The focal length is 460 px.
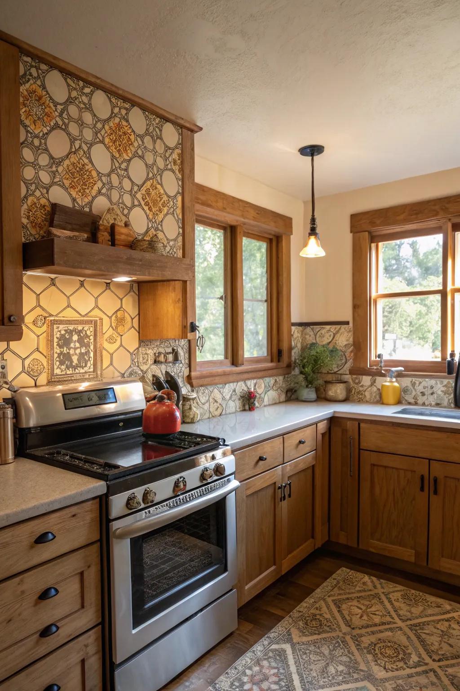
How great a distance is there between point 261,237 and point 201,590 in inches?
96.1

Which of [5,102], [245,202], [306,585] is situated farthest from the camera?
[245,202]

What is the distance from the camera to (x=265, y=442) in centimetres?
237

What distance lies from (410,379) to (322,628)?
174cm

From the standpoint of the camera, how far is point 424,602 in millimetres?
2404

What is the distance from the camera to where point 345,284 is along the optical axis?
3.59 m

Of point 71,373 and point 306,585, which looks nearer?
point 71,373

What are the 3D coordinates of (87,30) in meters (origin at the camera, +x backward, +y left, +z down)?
(-1.65, 0.51, -1.13)

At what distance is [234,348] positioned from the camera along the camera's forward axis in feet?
10.3

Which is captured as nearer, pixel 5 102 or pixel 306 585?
pixel 5 102

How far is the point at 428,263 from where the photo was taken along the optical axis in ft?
10.6

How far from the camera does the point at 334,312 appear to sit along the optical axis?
3.66 metres

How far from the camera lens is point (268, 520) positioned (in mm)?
2424

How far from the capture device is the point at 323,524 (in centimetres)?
293

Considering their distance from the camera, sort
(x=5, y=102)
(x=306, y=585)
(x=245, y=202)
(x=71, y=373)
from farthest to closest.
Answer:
1. (x=245, y=202)
2. (x=306, y=585)
3. (x=71, y=373)
4. (x=5, y=102)

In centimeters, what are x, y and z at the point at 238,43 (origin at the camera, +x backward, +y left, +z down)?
(-174, -3, -114)

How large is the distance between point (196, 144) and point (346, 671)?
271 cm

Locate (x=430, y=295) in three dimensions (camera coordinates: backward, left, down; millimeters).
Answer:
(-3234, -1412, -349)

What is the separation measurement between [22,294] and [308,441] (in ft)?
5.85

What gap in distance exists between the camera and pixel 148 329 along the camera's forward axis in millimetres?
2355

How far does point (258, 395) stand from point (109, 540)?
1.84 meters

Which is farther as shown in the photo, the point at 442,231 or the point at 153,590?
the point at 442,231

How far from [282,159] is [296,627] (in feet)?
8.49
